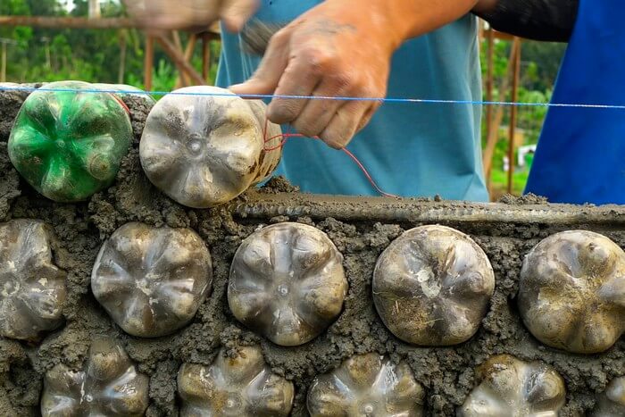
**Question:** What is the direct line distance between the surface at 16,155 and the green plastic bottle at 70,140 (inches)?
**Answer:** About 1.7 in, straight-line.

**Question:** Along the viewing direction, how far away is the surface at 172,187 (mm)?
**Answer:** 786 mm, roughly.

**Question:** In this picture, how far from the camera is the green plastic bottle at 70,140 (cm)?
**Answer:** I'd say 78.5 cm.

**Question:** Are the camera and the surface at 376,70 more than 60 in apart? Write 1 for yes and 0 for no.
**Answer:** 0

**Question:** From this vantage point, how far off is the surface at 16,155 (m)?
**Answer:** That's 0.791 m.

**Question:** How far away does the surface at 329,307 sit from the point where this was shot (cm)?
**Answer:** Estimated at 78.7 cm.

